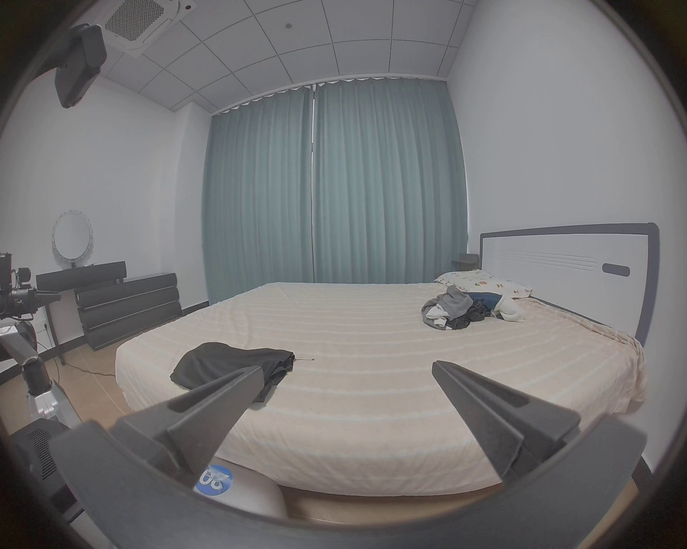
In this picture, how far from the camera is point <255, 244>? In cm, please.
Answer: 208.3 centimetres
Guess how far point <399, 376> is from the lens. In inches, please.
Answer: 16.8 inches
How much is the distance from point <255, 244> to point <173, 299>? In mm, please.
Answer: 1228 millimetres
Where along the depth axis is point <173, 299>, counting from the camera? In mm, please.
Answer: 1726 millimetres
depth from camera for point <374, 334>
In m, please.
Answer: 0.662 metres
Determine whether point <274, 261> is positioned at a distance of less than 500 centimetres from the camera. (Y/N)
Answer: Y
